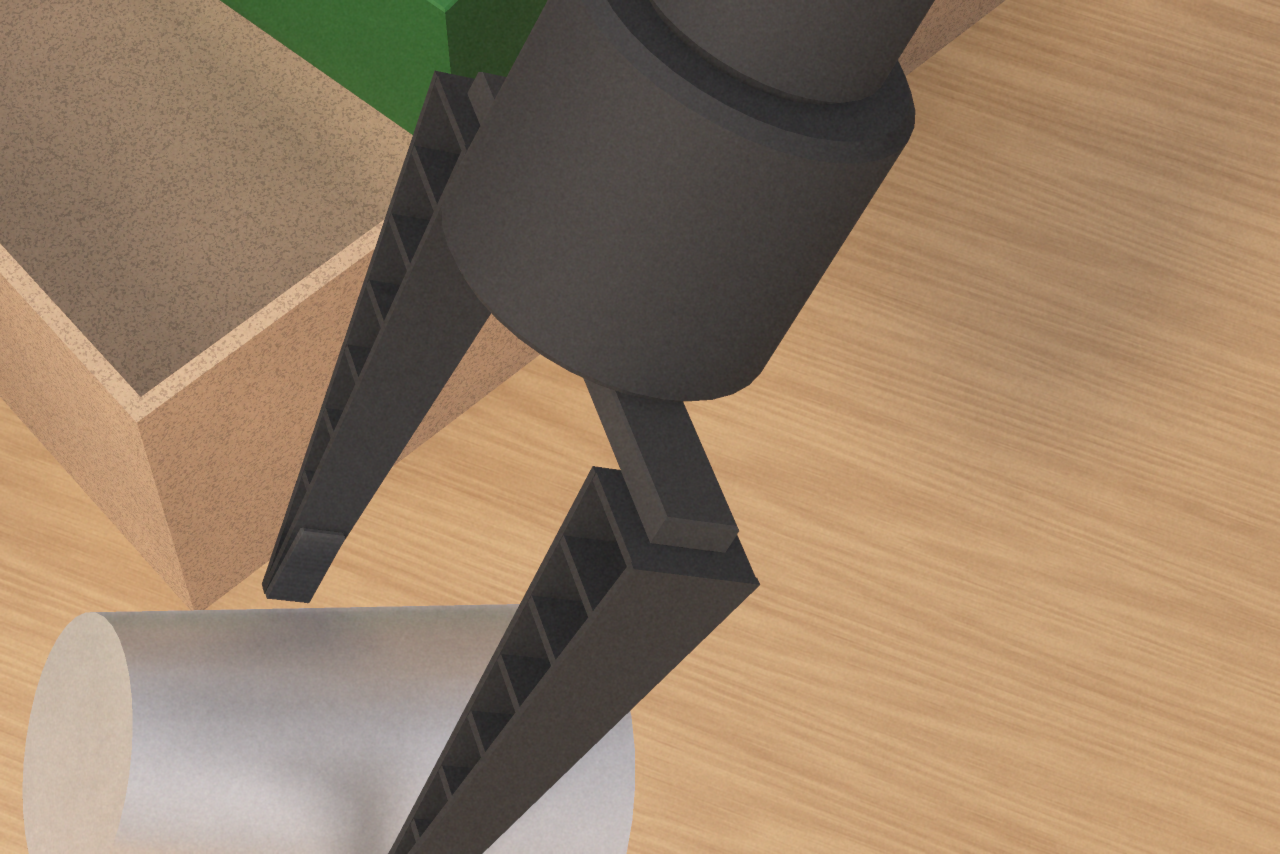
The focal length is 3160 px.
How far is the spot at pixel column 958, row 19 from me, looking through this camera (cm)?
99.1 cm.
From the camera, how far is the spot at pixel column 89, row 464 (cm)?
89.2 cm.
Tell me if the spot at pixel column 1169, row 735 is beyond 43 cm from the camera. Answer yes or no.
Yes.
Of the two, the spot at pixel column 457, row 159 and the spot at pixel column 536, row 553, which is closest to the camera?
The spot at pixel column 457, row 159.
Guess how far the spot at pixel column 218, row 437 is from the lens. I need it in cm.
83.9 cm.
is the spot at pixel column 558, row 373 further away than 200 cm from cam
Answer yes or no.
No.
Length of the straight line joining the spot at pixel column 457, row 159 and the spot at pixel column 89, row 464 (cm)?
34.0 cm.
